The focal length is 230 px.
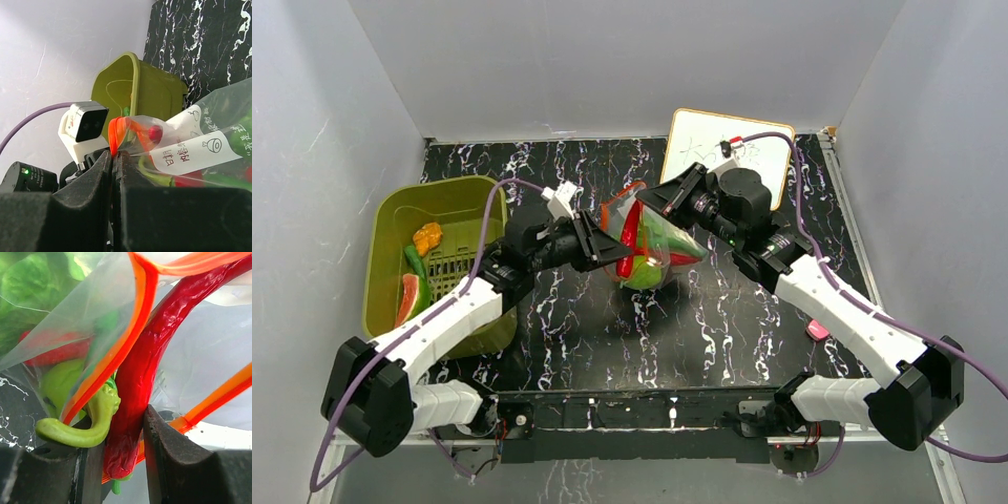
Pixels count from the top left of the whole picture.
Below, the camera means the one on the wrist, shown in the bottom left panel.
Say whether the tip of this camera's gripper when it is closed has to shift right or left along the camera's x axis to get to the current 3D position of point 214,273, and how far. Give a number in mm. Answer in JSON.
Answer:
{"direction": "right", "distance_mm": 40}

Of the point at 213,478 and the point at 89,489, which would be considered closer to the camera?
the point at 213,478

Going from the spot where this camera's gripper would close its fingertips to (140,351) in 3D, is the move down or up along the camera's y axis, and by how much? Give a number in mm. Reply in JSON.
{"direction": "up", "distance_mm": 33}

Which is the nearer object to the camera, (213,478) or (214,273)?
(213,478)

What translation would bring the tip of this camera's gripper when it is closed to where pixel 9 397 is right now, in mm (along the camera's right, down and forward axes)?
(-155, 6, 155)

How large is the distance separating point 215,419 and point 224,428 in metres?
0.30

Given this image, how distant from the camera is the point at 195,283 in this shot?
0.10 meters

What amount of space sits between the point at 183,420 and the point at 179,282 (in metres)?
0.09

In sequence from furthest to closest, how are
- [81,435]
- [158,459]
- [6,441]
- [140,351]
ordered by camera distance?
1. [6,441]
2. [140,351]
3. [81,435]
4. [158,459]

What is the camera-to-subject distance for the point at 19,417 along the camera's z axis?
31.6cm

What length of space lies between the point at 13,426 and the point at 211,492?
1.066ft

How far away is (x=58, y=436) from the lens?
8.1cm

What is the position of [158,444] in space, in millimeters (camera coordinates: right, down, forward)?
(12, 24, 81)

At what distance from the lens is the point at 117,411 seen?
0.404ft

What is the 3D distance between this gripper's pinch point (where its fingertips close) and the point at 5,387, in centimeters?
21.8

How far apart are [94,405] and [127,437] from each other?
0.03 meters

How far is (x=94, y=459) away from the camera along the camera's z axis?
0.09 m

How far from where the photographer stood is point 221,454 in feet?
0.11

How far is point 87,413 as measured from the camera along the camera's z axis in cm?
11.4

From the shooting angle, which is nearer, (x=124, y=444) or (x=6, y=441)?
(x=124, y=444)

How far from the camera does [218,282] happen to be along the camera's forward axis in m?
0.10

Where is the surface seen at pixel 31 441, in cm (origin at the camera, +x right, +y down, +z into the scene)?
(-13.9, 9.3, 33.1)

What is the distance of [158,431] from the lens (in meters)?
0.09

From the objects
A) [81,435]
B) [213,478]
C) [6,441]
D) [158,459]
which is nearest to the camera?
[213,478]

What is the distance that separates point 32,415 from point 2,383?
65 mm

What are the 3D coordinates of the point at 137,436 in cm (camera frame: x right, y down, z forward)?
(0.7, 3.4, 13.1)

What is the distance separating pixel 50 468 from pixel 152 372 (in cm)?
8.3
